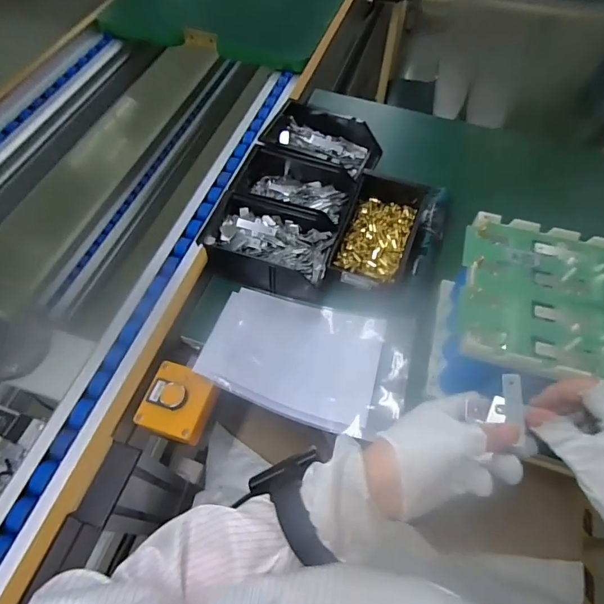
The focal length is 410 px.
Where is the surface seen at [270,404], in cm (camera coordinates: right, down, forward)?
(-3.7, 12.1, 48.9)

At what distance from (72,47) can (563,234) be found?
3.155 feet

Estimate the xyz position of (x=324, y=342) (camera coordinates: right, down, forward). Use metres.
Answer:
(0.030, 0.054, 0.556)

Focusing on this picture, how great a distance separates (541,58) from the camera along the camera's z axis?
134.7 centimetres

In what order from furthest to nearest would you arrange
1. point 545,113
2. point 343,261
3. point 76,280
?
point 545,113 > point 76,280 > point 343,261

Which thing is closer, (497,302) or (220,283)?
(497,302)

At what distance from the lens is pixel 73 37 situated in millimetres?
838

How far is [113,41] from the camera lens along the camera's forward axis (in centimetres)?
88.2

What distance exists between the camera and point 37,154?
73.9 cm

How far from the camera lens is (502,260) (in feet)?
1.474

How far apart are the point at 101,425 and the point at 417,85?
1.888m

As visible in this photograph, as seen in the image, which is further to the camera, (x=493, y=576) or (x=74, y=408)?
(x=74, y=408)

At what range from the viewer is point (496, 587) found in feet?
1.338

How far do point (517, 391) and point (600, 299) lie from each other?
181 millimetres

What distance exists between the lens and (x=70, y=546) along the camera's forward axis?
1.434 ft

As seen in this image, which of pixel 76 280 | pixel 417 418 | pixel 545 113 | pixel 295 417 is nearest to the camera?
pixel 417 418

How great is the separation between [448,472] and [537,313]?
198mm

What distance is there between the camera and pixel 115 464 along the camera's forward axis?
0.439 meters

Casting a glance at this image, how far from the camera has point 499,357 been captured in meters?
0.383

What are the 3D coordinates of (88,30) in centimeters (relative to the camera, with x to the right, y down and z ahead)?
(-44.6, -56.8, 86.2)

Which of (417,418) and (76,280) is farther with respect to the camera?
(76,280)

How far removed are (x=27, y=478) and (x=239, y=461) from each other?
0.241 m

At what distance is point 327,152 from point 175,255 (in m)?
0.306
